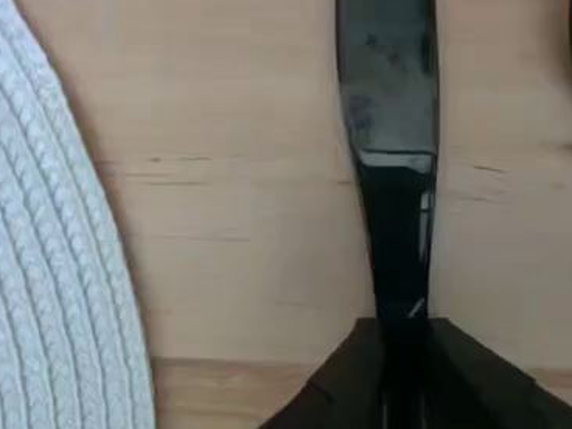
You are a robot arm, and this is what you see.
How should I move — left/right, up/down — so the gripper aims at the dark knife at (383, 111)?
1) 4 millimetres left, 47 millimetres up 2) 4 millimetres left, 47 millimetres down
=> 1
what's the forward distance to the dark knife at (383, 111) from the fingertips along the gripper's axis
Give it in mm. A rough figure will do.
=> 9 millimetres
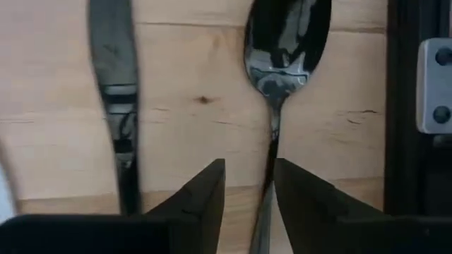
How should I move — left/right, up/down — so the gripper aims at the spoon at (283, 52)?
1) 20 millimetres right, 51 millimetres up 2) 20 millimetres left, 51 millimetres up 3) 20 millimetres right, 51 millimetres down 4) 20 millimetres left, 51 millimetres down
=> 1
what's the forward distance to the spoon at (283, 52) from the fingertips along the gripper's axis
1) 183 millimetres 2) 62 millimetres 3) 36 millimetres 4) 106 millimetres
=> 3
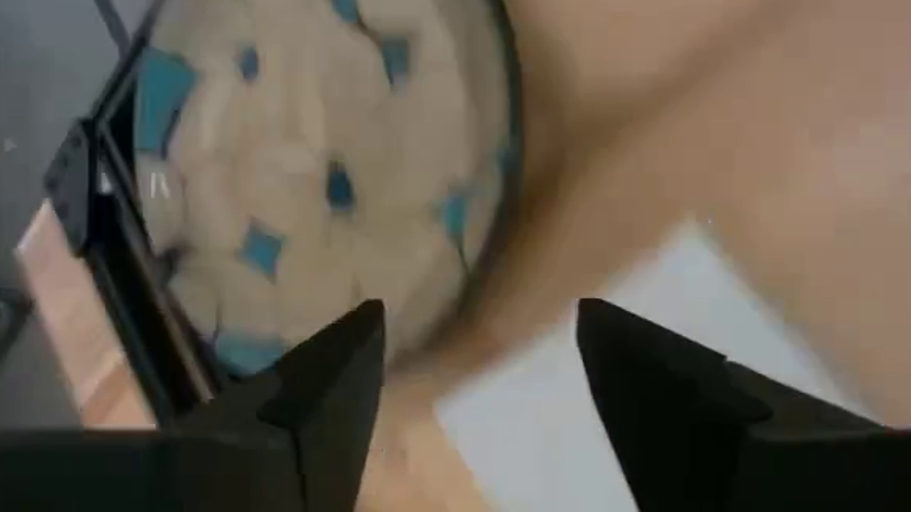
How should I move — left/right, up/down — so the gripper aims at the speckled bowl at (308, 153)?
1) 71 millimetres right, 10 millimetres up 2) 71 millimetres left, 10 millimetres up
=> 2
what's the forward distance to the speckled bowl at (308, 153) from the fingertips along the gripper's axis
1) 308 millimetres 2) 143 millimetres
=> 2
